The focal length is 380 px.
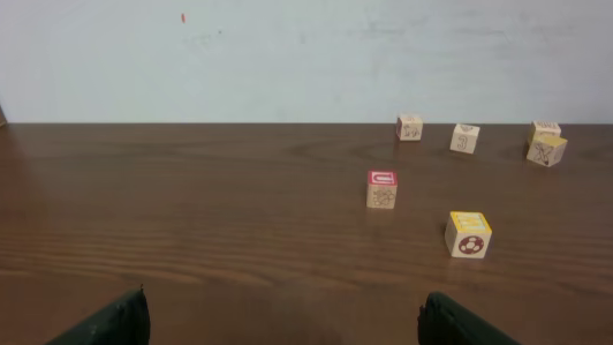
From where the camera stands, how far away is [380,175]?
406mm

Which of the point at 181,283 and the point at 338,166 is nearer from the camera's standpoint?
the point at 181,283

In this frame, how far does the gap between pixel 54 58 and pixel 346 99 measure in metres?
0.459

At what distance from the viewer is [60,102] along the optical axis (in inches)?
23.59

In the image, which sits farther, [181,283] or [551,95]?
[551,95]

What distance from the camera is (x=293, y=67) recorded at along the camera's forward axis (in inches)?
22.21

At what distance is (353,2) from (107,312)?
0.524 metres

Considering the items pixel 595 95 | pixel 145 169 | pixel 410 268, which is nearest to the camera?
pixel 410 268

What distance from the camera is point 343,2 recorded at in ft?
1.699

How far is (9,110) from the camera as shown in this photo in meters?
0.607

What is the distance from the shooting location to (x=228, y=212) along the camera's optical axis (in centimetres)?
39.8

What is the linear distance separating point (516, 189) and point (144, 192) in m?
0.431

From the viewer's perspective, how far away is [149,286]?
1.015 ft

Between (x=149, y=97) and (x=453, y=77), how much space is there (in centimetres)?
47.2

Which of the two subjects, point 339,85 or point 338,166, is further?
point 339,85

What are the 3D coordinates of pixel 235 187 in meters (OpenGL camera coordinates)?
(-0.085, -0.018, -0.442)

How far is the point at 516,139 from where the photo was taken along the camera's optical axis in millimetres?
551

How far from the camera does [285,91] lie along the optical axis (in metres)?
0.583

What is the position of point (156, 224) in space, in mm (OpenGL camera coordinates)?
(-157, -54, -381)

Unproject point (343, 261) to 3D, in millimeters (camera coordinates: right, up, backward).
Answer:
(33, -80, -336)

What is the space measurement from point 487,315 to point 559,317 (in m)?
0.052

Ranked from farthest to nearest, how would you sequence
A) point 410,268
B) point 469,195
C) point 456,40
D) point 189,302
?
point 456,40, point 469,195, point 410,268, point 189,302

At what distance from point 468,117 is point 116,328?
0.610m
